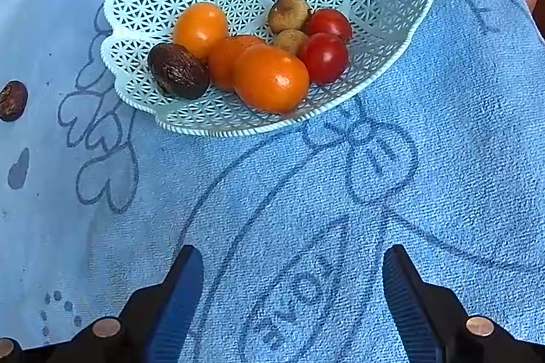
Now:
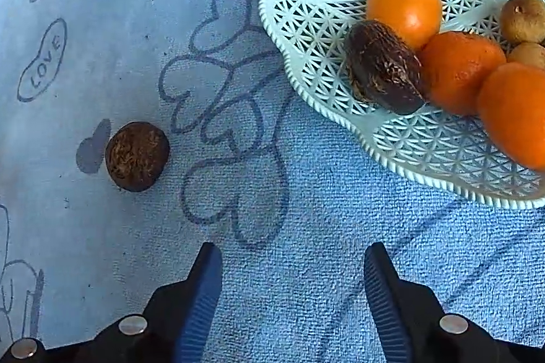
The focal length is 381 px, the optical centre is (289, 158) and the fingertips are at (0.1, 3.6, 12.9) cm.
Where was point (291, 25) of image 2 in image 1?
[124, 57]
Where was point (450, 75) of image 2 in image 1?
[222, 67]
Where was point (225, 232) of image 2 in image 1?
[103, 205]
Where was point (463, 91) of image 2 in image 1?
[229, 75]
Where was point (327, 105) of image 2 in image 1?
[141, 102]
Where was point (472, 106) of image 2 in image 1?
[233, 83]
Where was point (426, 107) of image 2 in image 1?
[209, 91]
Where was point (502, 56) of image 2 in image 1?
[259, 45]
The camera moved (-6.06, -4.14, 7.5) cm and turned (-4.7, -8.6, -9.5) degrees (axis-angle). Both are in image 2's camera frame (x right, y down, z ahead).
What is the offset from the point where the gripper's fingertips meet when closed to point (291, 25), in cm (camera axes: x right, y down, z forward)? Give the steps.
Match in image 1: (124, 57)
Lens distortion: too large to triangulate
Depth by eye ≈ 15.5 cm
Right of the camera ≈ 0.1 cm
Down from the camera ≈ -5.6 cm
From the fingertips = (right, down, depth) - fingertips = (0.1, -5.6, 15.5) - (0.1, 3.6, 12.9) = (0.0, -9.2, 2.6) cm
Would the fingertips close on that exact spot? no
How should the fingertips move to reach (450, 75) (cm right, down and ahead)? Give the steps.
Match in image 1: (222, 67)
Lens distortion: too large to triangulate
Depth by eye ≈ 13.9 cm
Right of the camera ≈ 6.4 cm
Down from the camera ≈ -3.3 cm
From the fingertips = (right, down, depth) - fingertips = (6.4, -3.3, 13.9) - (0.1, 3.6, 12.9) = (6.3, -6.9, 1.0) cm
Would the fingertips close on that exact spot? no
